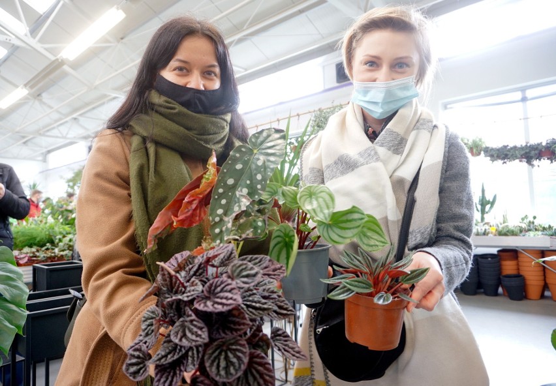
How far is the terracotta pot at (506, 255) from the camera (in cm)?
485.2
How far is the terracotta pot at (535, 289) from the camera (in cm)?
453.5
